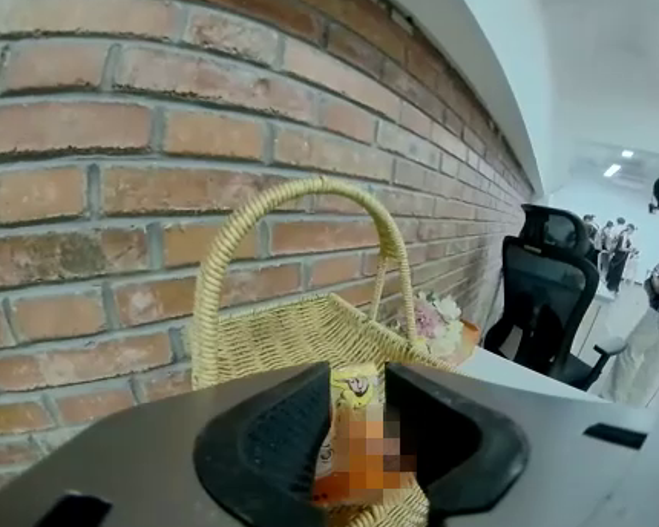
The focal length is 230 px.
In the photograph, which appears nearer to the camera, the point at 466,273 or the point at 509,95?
the point at 509,95

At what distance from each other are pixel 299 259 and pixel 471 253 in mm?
779

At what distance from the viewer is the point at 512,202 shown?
118.9cm

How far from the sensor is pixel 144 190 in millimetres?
191

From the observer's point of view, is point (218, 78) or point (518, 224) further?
point (518, 224)

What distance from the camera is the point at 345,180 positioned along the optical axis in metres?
0.337

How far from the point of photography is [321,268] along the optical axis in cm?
35.6

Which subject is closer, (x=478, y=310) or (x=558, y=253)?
(x=558, y=253)

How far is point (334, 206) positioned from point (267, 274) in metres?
0.140

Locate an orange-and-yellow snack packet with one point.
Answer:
(353,440)

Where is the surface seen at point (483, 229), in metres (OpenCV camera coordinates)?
(0.656, -0.145, 0.853)

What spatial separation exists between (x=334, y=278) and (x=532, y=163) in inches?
53.23

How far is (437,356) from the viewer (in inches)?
13.96

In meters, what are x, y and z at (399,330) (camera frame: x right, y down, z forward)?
(0.117, 0.115, 0.376)

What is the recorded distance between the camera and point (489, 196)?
2.700 feet

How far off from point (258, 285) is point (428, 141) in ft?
1.491

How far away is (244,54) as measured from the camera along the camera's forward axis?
19.7 centimetres

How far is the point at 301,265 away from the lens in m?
0.332
